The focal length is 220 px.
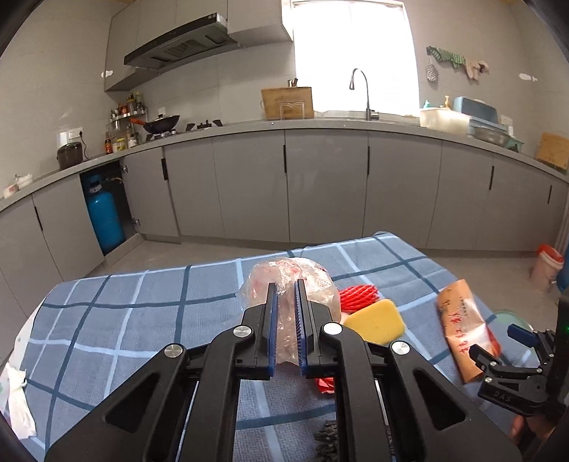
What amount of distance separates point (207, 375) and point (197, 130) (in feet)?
4.568

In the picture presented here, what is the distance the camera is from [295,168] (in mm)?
1144

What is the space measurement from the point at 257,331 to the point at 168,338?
10.51 inches

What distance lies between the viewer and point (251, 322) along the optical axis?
8.4 cm

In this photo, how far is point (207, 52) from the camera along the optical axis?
131.7 centimetres

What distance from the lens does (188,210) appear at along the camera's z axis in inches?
55.32

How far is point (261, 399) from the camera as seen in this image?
0.618ft

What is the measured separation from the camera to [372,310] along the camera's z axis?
0.236 m

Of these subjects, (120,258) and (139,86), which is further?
(139,86)

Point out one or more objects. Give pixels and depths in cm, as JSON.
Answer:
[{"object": "orange wrapper", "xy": [462, 320], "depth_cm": 21.8}, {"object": "blue checked tablecloth", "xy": [141, 320], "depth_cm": 28.7}]

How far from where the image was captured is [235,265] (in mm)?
421

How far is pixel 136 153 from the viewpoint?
4.198 feet

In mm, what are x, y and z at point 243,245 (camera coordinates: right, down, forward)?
(-266, 98, 1441)

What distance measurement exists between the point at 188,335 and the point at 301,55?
180.9cm

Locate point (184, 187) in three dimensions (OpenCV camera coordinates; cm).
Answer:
(-64.8, -28.2, 133.5)

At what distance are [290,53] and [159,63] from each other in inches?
46.51

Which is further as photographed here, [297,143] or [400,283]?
[297,143]

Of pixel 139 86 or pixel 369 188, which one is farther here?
pixel 139 86
